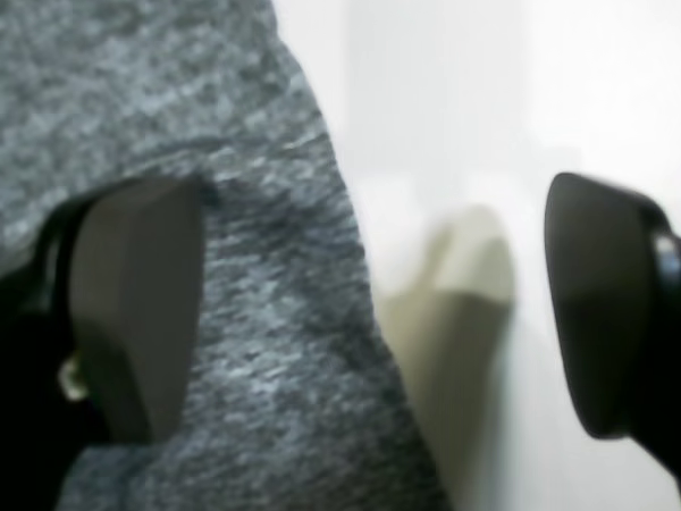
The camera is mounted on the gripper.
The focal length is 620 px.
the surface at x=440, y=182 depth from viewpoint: 4.8 inches
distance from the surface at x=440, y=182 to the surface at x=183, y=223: 2.1 inches
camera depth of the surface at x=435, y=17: 4.7 inches
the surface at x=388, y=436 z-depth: 4.8 inches
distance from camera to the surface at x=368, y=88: 4.7 inches
